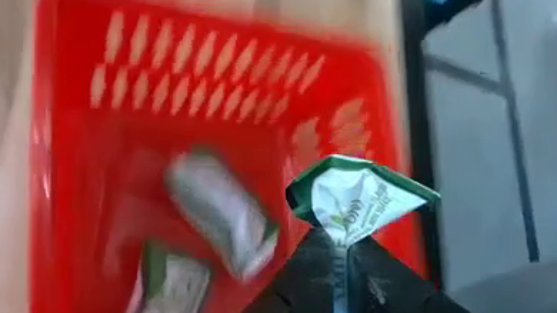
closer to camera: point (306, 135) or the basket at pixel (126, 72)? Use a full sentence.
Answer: From the camera's viewpoint, the closer of point (306, 135) and the basket at pixel (126, 72) is the basket at pixel (126, 72).
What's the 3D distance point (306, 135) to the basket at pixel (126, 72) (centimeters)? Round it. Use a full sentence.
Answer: The straight-line distance between point (306, 135) and the basket at pixel (126, 72) is 8cm.
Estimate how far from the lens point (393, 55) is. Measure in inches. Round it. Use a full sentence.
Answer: From the lens, point (393, 55) is about 10in away.
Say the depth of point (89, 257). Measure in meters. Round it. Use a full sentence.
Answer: The range from the camera to point (89, 257) is 0.15m.
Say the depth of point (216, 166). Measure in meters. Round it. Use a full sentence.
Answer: Point (216, 166) has a depth from the camera of 0.18m.
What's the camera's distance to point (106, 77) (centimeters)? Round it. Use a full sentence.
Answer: Point (106, 77) sits 15cm from the camera.
